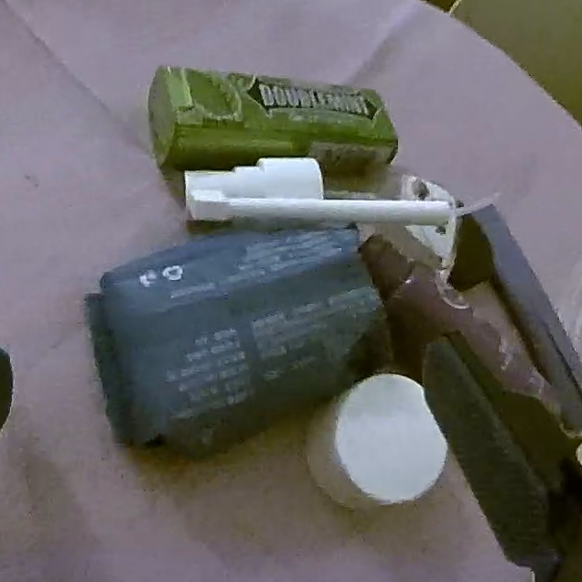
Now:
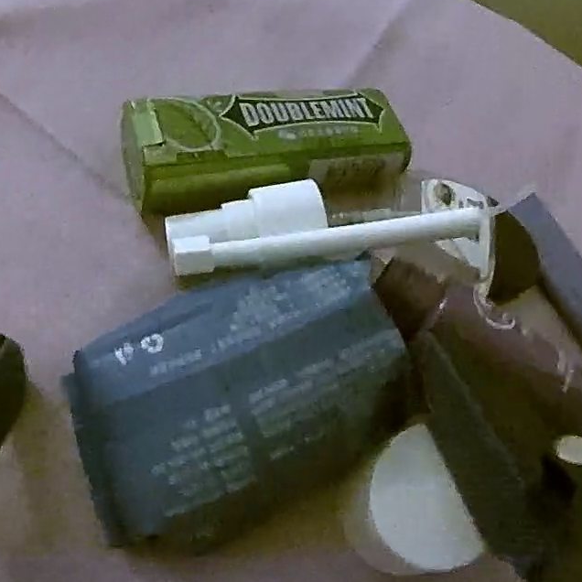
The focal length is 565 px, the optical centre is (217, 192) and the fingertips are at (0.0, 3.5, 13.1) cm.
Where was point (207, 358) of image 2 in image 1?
[219, 289]
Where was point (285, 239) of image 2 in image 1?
[287, 202]
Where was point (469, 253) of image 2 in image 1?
[435, 243]
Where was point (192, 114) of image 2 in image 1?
[219, 86]
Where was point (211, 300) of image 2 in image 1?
[223, 244]
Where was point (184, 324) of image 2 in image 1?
[200, 260]
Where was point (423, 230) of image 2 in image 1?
[400, 214]
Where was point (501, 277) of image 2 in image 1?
[460, 268]
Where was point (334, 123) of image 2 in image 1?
[336, 114]
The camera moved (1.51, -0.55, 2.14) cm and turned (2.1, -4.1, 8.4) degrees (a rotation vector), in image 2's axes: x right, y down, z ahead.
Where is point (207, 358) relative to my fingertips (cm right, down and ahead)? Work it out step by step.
Same point in image 1: (219, 289)
Lens distortion: small
With the camera's turn undone = (219, 289) rotated by (-2.1, 4.1, -8.4) degrees = (275, 306)
Parallax in x = 275 - 207 = 68 px
Pixels from centre = 275 - 217 = 58 px
Depth = (focal length * move right - pixels from centre * move ahead) / parallax = (565 * 1.51 - 58 * 2.14) / 68 = (853.15 - 124.12) / 68 = 729.03 / 68 = 10.7 cm
Right of the camera = (x - centre x) * depth / focal length = (207 - 217) * 10.7 / 565 = -0.2 cm
Down from the camera = (y - centre y) * depth / focal length = (358 - 192) * 10.7 / 565 = 3.1 cm
Offset = (right, down, depth) - fingertips = (-0.2, 3.1, 10.7) - (0.0, 3.5, 13.1) = (-0.2, -0.4, -2.4) cm
If I closed now, would that point be between the fingertips? yes
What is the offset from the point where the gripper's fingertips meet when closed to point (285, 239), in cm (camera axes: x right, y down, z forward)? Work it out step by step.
Same point in image 1: (287, 202)
Lens distortion: small
With the camera's turn undone = (287, 202) rotated by (-2.1, 4.1, -8.4) degrees = (331, 209)
Parallax in x = 331 - 285 = 46 px
Pixels from centre = 331 - 217 = 114 px
Depth = (focal length * move right - pixels from centre * move ahead) / parallax = (565 * 1.51 - 114 * 2.14) / 46 = (853.15 - 243.96) / 46 = 609.19 / 46 = 13.2 cm
Right of the camera = (x - centre x) * depth / focal length = (285 - 217) * 13.2 / 565 = 1.6 cm
Down from the camera = (y - centre y) * depth / focal length = (239 - 192) * 13.2 / 565 = 1.1 cm
Offset = (right, down, depth) - fingertips = (1.6, 1.1, 13.2) - (0.0, 3.5, 13.1) = (1.6, -2.4, 0.1) cm
If I closed now, would that point be between the fingertips? no
